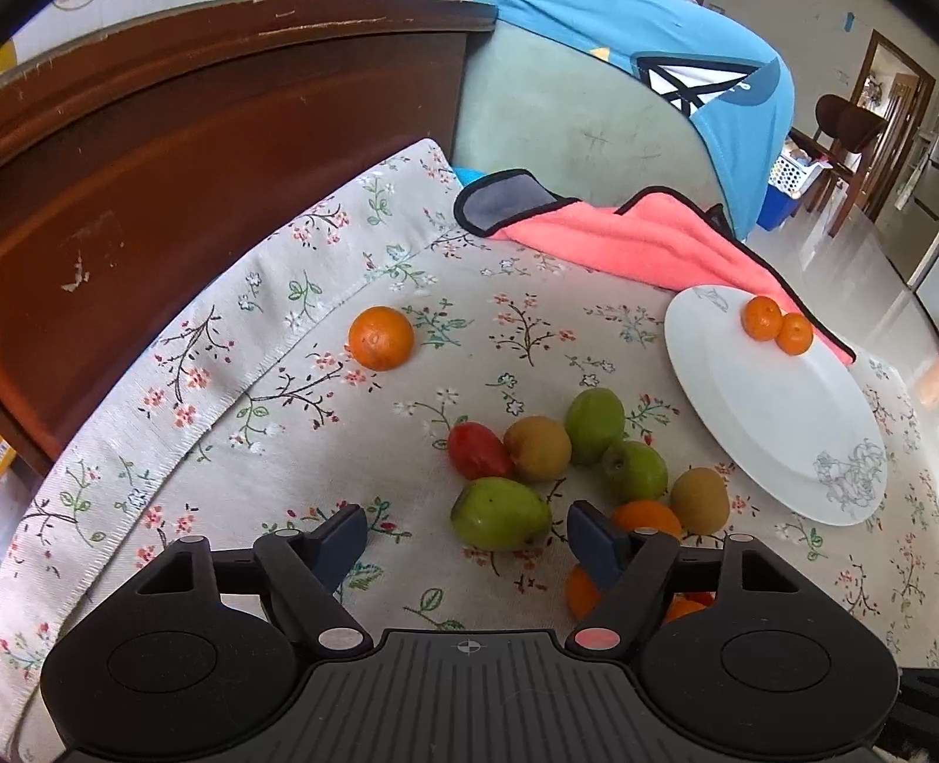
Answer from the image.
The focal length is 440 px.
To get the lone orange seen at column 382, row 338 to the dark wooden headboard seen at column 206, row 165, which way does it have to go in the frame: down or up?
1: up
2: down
1: up
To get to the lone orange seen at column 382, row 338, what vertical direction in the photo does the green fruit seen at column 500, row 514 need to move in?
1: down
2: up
2: up
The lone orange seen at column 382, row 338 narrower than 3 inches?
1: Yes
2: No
1: Yes
